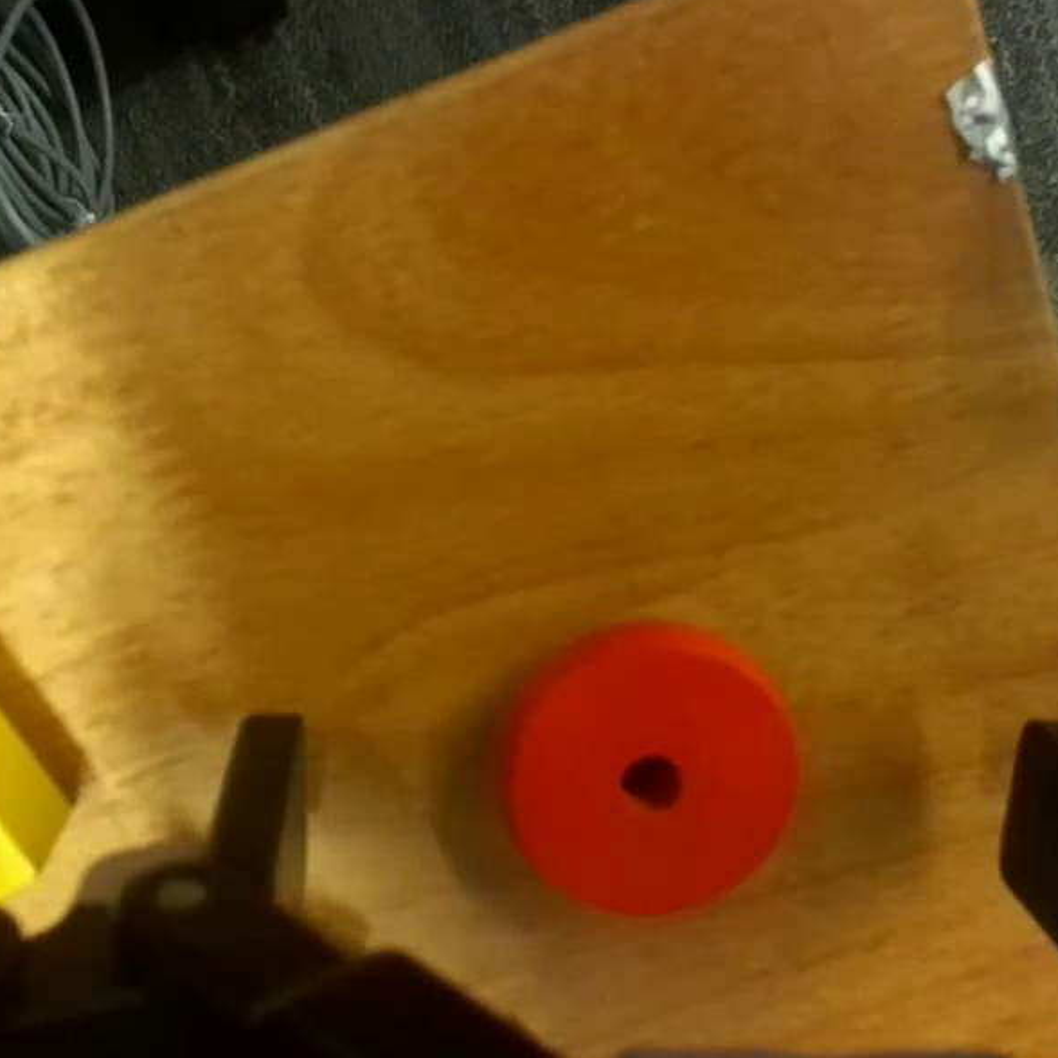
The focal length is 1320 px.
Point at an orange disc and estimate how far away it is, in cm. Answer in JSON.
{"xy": [657, 708], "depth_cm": 15.5}
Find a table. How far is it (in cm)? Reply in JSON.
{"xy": [411, 277], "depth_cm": 15.0}
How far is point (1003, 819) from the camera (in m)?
0.17
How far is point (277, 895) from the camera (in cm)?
12.6
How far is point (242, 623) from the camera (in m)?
0.16
